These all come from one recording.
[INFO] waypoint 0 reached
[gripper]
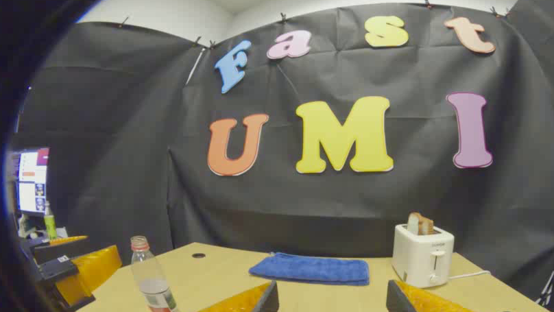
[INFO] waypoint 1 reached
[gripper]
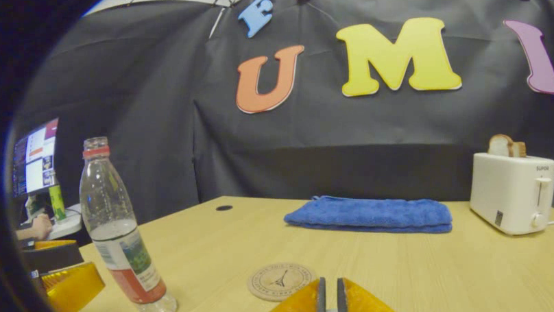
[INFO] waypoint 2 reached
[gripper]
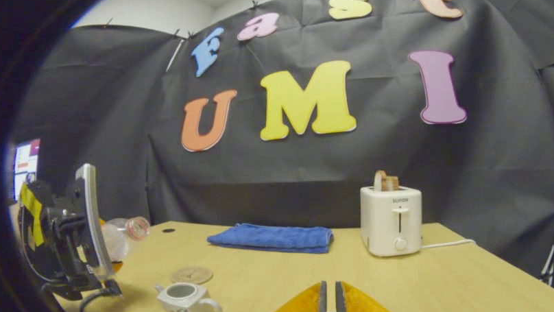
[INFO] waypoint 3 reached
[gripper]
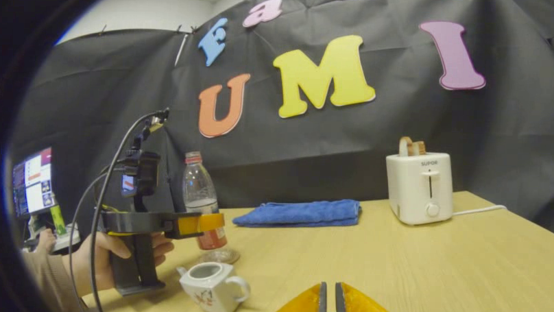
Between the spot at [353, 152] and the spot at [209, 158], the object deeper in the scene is the spot at [209, 158].
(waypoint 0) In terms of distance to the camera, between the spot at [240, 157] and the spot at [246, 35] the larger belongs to the spot at [246, 35].
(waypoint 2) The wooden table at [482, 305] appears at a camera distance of 5 inches.
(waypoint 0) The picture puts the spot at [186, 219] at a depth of 42 inches.
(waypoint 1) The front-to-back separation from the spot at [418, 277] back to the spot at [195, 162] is 34 inches.
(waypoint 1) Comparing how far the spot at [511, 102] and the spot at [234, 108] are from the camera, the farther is the spot at [234, 108].
